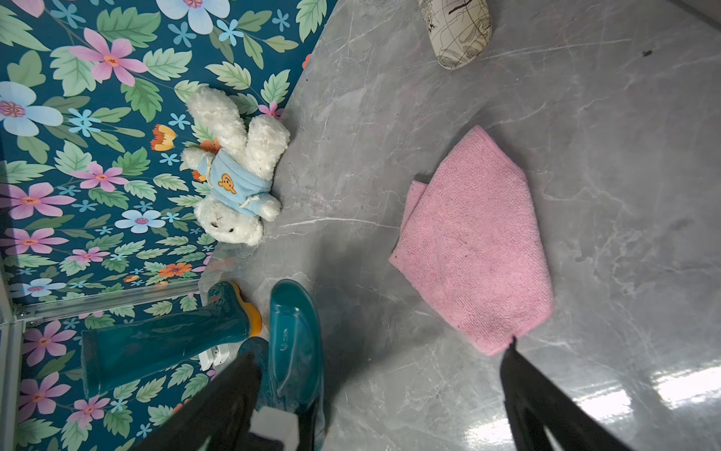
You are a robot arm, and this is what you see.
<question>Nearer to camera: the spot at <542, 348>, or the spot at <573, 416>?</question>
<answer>The spot at <573, 416></answer>
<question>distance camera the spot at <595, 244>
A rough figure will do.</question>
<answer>21 centimetres</answer>
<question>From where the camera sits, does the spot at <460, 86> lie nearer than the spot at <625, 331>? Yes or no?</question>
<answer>No</answer>
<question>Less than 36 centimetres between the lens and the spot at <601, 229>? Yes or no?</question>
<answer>Yes</answer>
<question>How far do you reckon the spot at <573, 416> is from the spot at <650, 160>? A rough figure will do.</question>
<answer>22 centimetres</answer>
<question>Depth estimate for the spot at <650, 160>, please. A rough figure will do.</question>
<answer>19 centimetres</answer>
